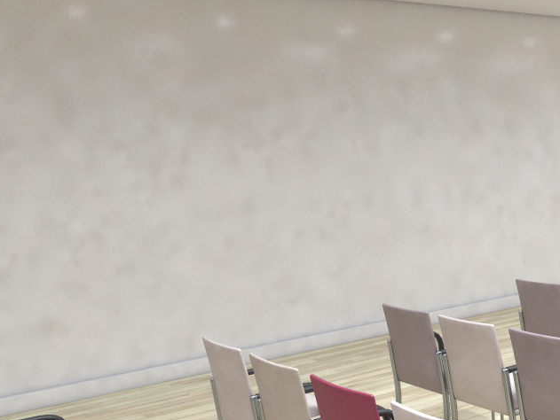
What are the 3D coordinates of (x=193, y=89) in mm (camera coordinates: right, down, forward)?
(-775, -1087, 7106)

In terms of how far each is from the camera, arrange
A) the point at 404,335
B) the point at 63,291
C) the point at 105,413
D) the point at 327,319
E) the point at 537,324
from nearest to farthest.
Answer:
the point at 404,335 < the point at 537,324 < the point at 105,413 < the point at 63,291 < the point at 327,319

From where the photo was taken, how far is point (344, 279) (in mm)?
7973

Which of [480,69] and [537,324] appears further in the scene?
[480,69]

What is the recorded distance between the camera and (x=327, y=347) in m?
7.78

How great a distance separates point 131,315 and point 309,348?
1811 millimetres

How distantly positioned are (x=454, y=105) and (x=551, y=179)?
1.81 metres

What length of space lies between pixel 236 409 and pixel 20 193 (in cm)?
309

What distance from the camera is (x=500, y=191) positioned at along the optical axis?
908 cm

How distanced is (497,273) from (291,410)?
235 inches

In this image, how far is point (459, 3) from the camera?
8.44 metres

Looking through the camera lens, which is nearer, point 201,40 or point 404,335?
point 404,335

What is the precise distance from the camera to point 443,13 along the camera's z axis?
8.59m

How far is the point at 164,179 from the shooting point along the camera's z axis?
6989 millimetres

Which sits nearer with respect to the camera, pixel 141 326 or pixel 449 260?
pixel 141 326

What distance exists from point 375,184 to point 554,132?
113 inches

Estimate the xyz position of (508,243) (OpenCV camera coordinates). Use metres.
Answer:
(2.70, 0.40, 9.16)

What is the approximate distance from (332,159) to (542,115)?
3196 mm

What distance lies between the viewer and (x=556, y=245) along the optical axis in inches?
377

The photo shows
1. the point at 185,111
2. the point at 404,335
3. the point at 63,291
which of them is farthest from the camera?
the point at 185,111

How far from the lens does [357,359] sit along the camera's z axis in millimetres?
7233

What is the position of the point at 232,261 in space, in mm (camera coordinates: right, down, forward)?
(-428, 475, 7339)

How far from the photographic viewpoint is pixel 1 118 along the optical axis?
6.31 metres
